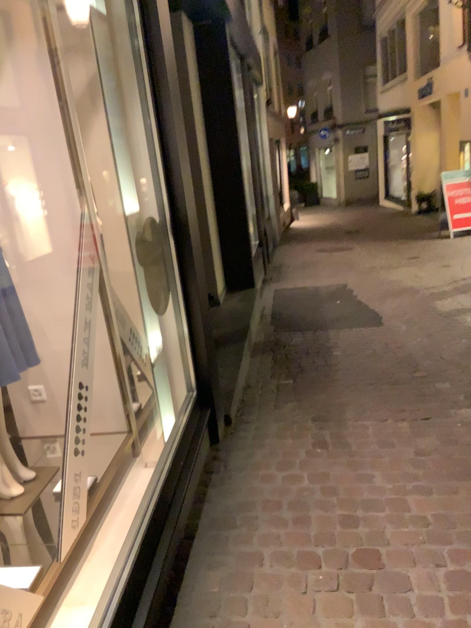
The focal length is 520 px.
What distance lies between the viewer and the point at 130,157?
2357 millimetres

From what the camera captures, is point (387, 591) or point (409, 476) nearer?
point (387, 591)

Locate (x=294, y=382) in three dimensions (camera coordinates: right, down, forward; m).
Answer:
(0.41, 0.51, 3.53)

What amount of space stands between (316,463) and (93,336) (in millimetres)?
1249

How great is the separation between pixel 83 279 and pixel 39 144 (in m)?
0.65

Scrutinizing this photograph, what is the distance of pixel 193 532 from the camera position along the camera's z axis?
2.07 meters

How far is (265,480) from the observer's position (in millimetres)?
2367

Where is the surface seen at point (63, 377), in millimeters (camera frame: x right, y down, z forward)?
(-876, 363, 2682)

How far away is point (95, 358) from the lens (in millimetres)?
2607

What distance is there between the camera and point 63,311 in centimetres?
263

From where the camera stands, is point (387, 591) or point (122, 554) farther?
point (387, 591)

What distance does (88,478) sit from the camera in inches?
80.7

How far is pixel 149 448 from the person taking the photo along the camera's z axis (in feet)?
9.14

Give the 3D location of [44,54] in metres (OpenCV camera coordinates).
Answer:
(-0.84, -1.12, 2.32)

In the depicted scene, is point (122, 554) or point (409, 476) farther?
point (409, 476)

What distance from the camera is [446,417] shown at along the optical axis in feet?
9.27

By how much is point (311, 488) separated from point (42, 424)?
1.53 metres

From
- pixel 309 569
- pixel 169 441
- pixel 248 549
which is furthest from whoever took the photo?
pixel 169 441

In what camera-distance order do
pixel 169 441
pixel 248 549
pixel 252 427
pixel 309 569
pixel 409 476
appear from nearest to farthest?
pixel 309 569 → pixel 248 549 → pixel 169 441 → pixel 409 476 → pixel 252 427

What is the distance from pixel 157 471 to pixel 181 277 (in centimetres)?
92

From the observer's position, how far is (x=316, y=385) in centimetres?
346

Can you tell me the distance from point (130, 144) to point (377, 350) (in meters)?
2.54

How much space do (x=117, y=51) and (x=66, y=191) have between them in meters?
0.67
